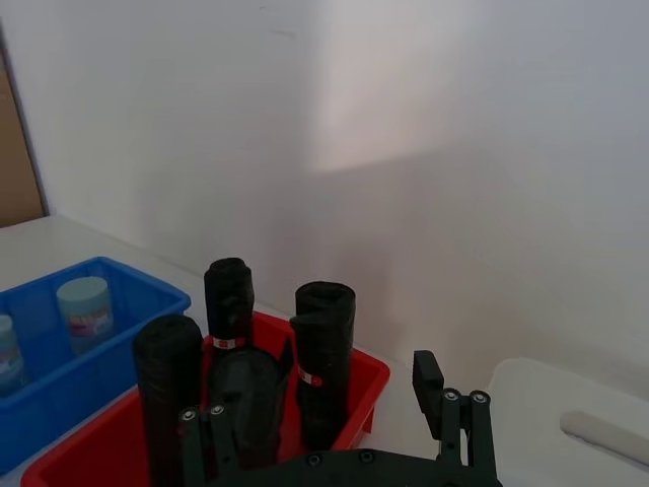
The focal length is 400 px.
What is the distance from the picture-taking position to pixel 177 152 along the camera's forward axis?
56.4 cm

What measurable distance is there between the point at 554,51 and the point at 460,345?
0.29 m

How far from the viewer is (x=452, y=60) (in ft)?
1.14

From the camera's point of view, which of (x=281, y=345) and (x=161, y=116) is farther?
(x=161, y=116)

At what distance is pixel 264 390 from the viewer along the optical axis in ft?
0.74

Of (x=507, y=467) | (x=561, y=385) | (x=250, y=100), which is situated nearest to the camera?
(x=561, y=385)

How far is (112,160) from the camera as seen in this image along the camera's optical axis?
25.38 inches

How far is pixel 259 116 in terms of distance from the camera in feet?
1.56

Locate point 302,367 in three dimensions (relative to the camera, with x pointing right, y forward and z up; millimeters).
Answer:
(-16, 326, -101)

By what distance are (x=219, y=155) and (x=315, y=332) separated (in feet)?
1.04

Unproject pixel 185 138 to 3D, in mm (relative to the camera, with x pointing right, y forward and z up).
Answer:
(-189, 548, 145)

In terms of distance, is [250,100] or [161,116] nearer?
[250,100]

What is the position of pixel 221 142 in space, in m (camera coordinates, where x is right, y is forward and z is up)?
(-0.131, 0.518, 0.132)

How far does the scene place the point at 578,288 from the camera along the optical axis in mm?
360

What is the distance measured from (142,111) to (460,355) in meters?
0.54

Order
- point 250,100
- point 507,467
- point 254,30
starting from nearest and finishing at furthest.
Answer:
point 507,467 → point 254,30 → point 250,100

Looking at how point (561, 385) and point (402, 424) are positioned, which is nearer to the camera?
point (561, 385)

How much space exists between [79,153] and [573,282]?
2.452ft

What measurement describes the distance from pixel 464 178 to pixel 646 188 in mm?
138

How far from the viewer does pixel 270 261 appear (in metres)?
0.55

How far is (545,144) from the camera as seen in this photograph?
1.096ft

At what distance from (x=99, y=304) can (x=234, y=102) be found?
280 millimetres

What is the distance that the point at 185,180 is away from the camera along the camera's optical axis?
0.58m
